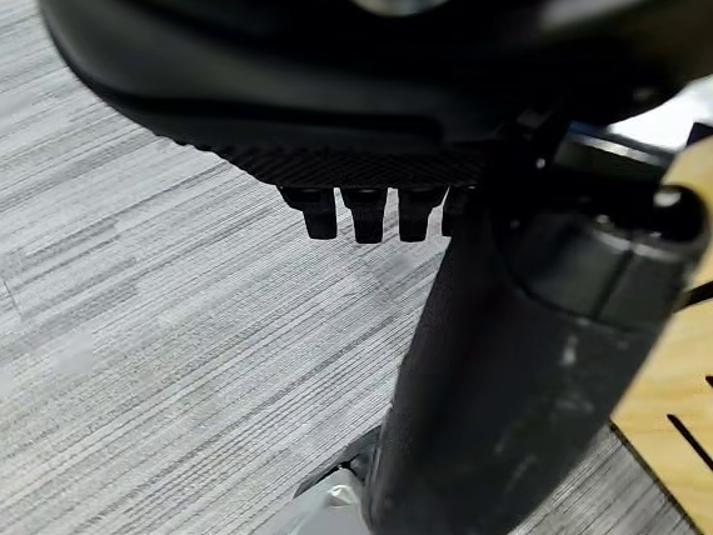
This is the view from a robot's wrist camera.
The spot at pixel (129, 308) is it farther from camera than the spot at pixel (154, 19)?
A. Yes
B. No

A.

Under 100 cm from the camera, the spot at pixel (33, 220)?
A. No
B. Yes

B.

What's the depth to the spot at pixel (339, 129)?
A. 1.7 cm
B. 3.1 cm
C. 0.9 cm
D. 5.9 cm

D.

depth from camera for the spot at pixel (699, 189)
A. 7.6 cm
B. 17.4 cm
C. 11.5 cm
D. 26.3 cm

D.

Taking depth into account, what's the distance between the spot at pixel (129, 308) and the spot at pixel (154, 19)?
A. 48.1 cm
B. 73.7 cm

B.

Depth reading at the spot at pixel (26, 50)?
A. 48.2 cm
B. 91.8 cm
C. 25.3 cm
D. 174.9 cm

B.

